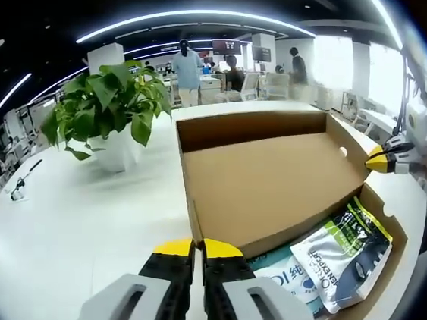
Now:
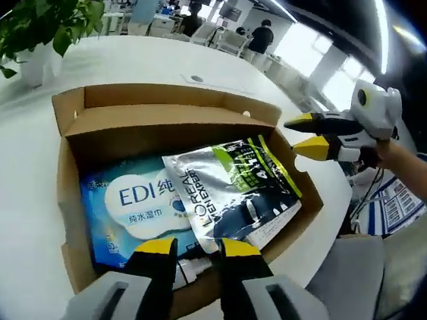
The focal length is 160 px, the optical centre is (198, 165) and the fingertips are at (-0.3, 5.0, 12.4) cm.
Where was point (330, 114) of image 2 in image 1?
[394, 141]
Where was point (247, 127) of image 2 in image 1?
[346, 197]
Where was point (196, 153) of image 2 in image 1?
[315, 236]
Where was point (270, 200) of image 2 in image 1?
[370, 254]
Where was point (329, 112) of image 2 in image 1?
[392, 139]
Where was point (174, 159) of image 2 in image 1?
[300, 246]
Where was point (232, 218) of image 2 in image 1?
[346, 281]
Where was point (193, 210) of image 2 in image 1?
[320, 285]
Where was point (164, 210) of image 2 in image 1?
[297, 290]
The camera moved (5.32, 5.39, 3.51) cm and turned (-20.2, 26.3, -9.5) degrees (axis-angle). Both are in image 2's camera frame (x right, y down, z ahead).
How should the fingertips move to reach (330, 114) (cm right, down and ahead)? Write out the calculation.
Same point in image 1: (394, 141)
Lens distortion: too large to triangulate
Estimated depth ≈ 18.1 cm
Right of the camera ≈ 20.9 cm
Down from the camera ≈ -8.2 cm
Offset = (right, down, depth) - fingertips = (20.9, -8.2, 18.1) - (-0.3, 5.0, 12.4) = (21.2, -13.2, 5.7) cm
Between the fingers? no
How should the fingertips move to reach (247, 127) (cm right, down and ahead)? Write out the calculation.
Same point in image 1: (346, 197)
Lens distortion: too large to triangulate
Estimated depth ≈ 21.2 cm
Right of the camera ≈ 6.8 cm
Down from the camera ≈ -5.4 cm
Offset = (right, down, depth) - fingertips = (6.8, -5.4, 21.2) - (-0.3, 5.0, 12.4) = (7.1, -10.4, 8.8) cm
Between the fingers? no
